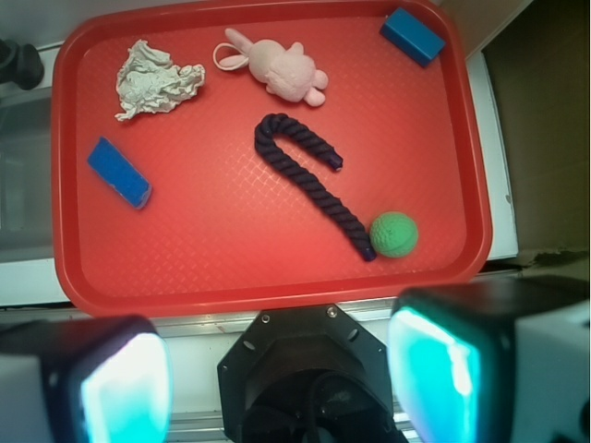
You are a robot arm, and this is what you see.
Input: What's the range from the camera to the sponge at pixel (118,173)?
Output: Around 10.6 in.
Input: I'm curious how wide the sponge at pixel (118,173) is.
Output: Around 1.1 in, I'd say.
